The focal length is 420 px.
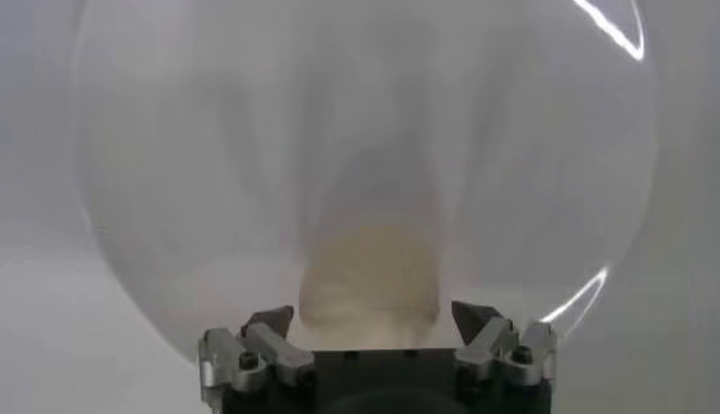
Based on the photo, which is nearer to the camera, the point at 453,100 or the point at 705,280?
the point at 453,100

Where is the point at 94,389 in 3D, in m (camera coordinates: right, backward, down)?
(-0.157, -0.242, 0.108)

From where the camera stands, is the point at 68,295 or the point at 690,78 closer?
the point at 68,295

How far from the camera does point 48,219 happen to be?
0.23 m

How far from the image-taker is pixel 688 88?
10.52 inches

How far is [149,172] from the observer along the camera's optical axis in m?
0.22

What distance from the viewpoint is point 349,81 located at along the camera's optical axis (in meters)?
0.24

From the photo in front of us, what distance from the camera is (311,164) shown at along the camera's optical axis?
0.798ft

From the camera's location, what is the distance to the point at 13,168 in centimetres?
23.0

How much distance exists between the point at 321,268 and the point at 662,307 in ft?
0.76

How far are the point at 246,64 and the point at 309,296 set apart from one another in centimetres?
13.6

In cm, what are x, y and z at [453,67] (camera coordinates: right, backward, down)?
(5.4, -24.6, -8.1)

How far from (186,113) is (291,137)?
58 millimetres

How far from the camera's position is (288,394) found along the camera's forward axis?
0.14 meters

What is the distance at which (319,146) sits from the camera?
24.3 cm

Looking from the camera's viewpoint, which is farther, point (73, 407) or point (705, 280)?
point (705, 280)

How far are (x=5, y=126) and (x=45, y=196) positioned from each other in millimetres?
42
